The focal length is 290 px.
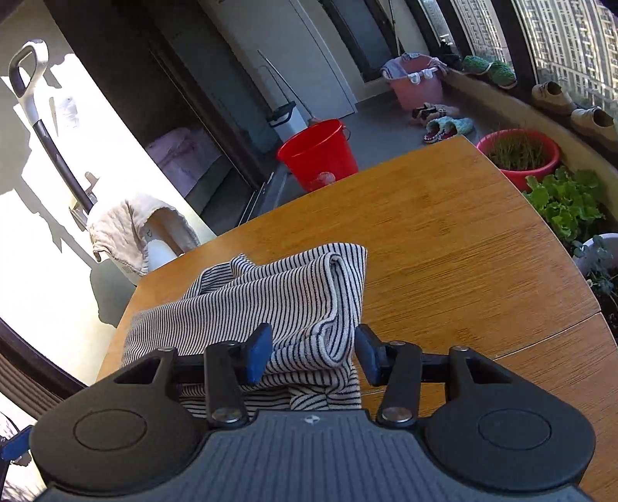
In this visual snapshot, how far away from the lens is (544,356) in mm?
121

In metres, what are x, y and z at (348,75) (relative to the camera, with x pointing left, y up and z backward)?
(-0.295, 1.555, -2.037)

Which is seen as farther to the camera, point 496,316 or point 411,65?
point 411,65

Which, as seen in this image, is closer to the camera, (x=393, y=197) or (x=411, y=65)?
(x=393, y=197)

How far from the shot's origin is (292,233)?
335mm

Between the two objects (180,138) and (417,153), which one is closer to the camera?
(417,153)

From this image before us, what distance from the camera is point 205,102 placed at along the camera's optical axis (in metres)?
1.434

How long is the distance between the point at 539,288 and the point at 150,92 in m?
1.893

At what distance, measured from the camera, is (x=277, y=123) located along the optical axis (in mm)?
1814

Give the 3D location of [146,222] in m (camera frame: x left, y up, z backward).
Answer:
(0.348, 0.082, -0.531)

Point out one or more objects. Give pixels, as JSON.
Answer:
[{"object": "garment", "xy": [301, 301]}]

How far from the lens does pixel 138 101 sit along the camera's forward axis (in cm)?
128.2

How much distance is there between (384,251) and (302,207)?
153 millimetres

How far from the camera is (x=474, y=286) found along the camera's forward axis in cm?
17.8

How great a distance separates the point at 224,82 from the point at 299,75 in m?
0.624

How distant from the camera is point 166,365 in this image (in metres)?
0.074

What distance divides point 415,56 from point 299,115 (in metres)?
0.989

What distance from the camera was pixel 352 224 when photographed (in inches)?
11.47
